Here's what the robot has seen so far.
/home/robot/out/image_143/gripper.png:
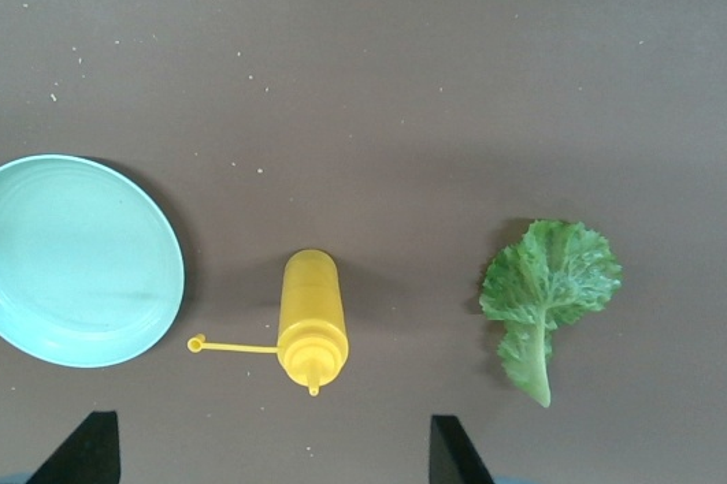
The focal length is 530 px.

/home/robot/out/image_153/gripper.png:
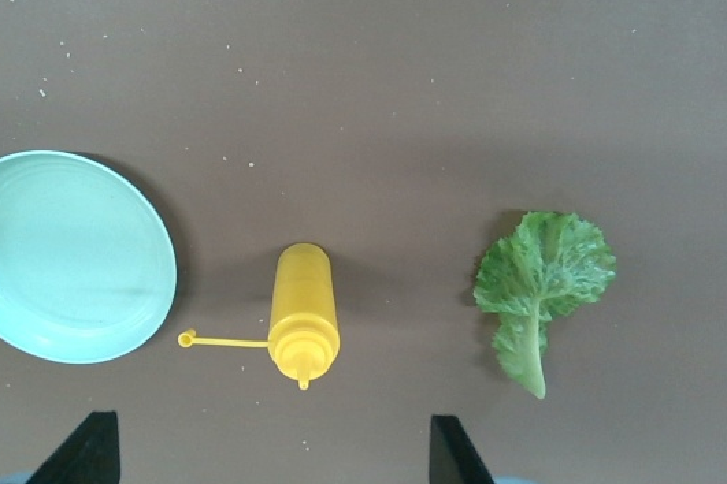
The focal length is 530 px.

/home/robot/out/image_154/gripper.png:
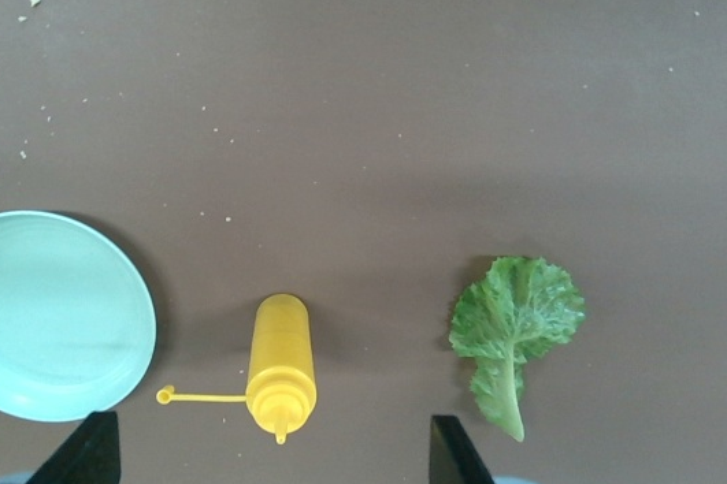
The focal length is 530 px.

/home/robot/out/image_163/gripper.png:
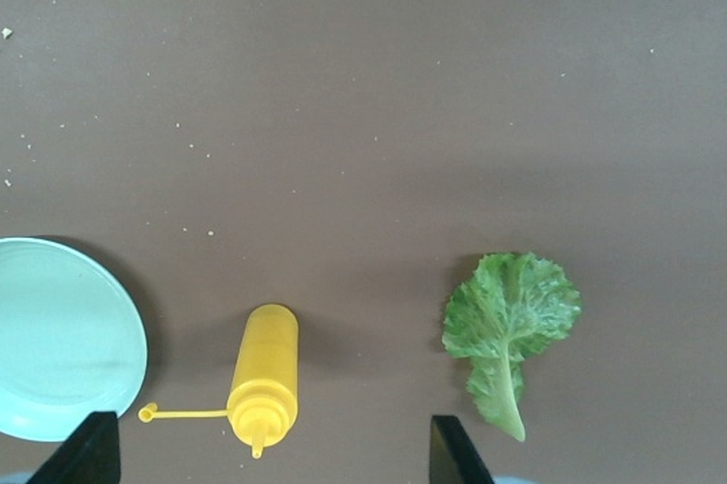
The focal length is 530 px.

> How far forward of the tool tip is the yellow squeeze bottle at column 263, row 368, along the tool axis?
Roughly 7.9 in.
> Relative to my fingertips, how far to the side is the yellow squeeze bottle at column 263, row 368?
Left 0.9 in.
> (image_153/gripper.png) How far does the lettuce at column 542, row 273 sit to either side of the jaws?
Right 8.3 in.
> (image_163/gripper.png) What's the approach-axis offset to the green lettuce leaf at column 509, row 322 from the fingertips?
Roughly 11.4 in.
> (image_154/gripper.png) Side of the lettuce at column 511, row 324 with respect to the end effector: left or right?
Right.
